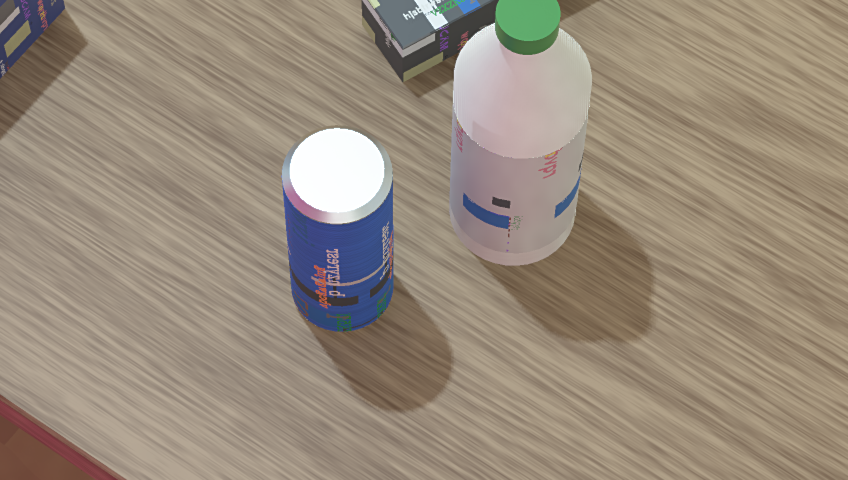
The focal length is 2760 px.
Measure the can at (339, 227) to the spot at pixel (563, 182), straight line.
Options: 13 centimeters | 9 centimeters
13 centimeters

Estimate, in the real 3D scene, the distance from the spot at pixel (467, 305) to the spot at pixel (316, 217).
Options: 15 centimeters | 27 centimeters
15 centimeters

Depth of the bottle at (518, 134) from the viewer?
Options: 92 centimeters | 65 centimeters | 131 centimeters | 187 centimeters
131 centimeters

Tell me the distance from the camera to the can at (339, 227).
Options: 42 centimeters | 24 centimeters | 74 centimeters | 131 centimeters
131 centimeters

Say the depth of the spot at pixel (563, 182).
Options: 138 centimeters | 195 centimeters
138 centimeters

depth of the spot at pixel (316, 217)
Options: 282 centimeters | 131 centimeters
131 centimeters

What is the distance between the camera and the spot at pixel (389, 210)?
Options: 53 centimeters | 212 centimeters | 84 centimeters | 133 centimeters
133 centimeters

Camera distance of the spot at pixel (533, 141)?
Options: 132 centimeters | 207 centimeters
132 centimeters

